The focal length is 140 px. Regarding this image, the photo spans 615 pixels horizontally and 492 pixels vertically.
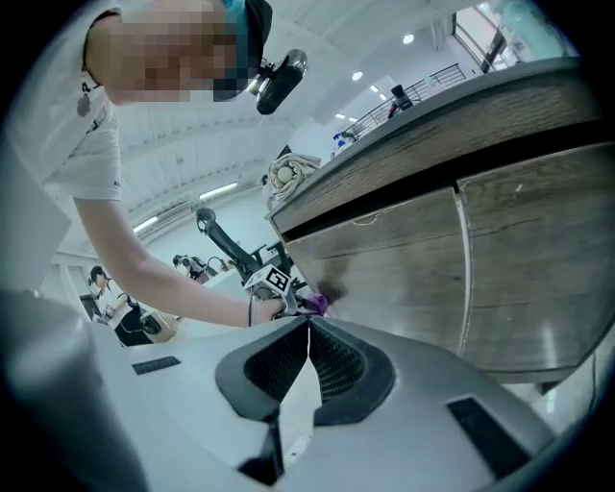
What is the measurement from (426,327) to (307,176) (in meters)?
0.381

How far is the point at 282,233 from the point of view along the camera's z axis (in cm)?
38.6

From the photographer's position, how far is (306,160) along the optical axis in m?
0.251

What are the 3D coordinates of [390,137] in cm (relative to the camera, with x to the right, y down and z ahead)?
(9.2, -12.1, 13.1)

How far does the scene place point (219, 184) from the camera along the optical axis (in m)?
3.515

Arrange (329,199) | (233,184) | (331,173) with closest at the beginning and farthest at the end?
(331,173) < (329,199) < (233,184)

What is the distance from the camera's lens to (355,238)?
0.244 metres

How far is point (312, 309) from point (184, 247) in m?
4.906

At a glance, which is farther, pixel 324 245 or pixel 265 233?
pixel 265 233

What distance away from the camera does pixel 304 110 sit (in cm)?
254.4

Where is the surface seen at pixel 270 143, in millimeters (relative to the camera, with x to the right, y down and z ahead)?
(-1076, -2733, 3430)

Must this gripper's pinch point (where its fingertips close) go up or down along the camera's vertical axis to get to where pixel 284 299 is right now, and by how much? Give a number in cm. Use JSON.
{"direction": "down", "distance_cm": 6.5}

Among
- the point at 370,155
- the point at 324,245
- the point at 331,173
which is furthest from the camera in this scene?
the point at 324,245

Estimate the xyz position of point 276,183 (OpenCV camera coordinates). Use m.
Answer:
(-0.064, -0.116, 0.262)

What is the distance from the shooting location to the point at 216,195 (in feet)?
13.404

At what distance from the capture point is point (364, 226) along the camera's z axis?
0.220m

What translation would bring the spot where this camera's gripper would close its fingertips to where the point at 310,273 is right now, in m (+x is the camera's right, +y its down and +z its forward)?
(0.009, 0.028, 0.289)

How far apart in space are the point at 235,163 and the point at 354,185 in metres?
4.378

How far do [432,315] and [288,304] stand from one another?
28.6 cm

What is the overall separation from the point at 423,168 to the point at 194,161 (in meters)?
3.755

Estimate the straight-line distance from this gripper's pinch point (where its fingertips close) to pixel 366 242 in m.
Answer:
0.170

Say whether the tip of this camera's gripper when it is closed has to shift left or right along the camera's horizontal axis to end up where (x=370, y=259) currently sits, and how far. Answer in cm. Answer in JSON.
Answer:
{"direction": "right", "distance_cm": 11.3}

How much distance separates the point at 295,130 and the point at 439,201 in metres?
4.060

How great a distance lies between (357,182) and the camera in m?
0.187

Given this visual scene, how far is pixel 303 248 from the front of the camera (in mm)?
359

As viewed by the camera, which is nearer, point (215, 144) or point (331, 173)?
point (331, 173)

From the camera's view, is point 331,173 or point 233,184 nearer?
point 331,173
